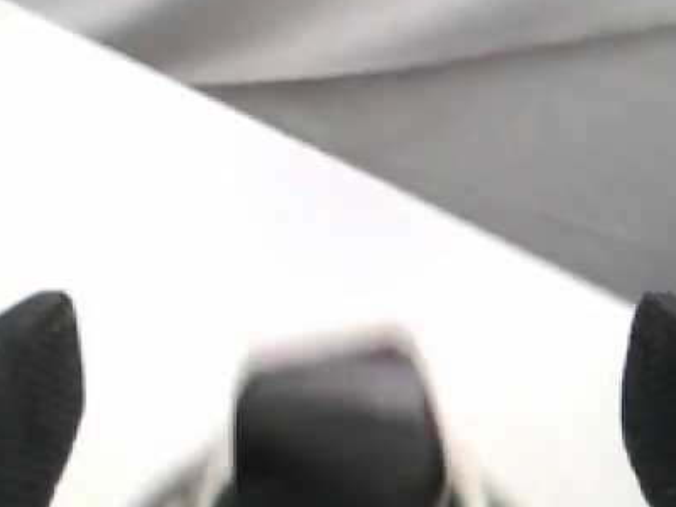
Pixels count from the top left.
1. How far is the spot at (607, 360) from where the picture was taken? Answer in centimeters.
Depth: 37.2 centimeters.
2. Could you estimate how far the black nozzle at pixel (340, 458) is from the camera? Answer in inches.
I'd estimate 4.1 inches.
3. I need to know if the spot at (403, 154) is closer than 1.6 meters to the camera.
Yes.
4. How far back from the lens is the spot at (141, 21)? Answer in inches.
Somewhere near 37.6 inches.
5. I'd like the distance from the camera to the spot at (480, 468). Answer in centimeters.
Roughly 31.6 centimeters from the viewpoint.
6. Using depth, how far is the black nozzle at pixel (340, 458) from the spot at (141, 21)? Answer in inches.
approx 36.6 inches
